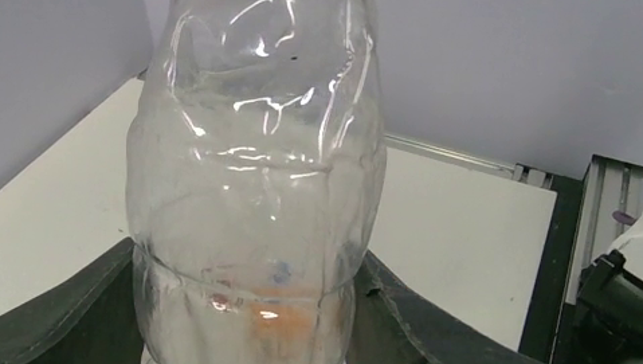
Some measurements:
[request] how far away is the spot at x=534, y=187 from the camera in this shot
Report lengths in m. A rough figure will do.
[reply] 0.81
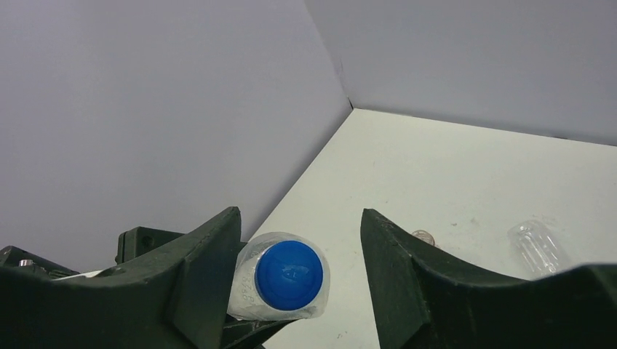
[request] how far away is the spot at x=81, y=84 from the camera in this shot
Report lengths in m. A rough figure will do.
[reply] 0.53
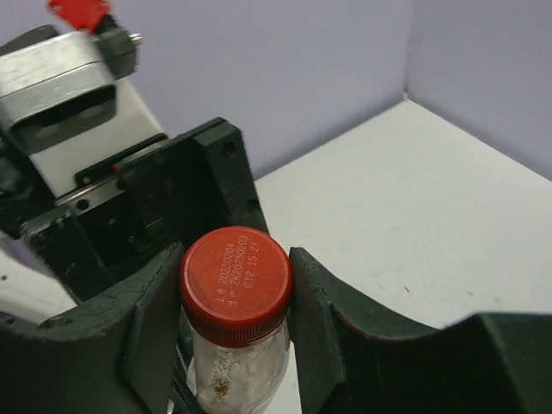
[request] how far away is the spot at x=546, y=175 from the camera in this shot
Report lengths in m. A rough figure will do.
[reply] 0.74
